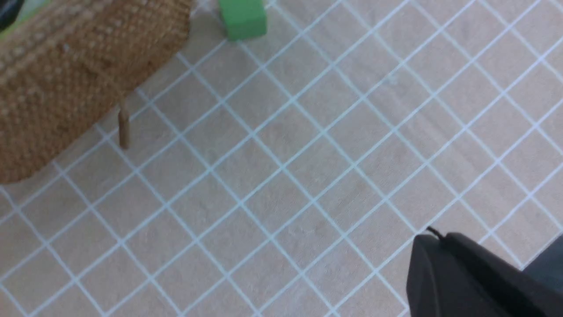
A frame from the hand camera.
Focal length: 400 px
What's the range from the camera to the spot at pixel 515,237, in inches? 13.7 inches, roughly.
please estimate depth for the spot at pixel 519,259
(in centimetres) 34.6 centimetres, roughly.
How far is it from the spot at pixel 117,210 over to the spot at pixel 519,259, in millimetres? About 352 millimetres apart.
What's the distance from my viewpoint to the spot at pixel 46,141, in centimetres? Close to 32.1 centimetres.
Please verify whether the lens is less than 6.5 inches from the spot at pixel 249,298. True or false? False.
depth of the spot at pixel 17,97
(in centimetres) About 25.6 centimetres.
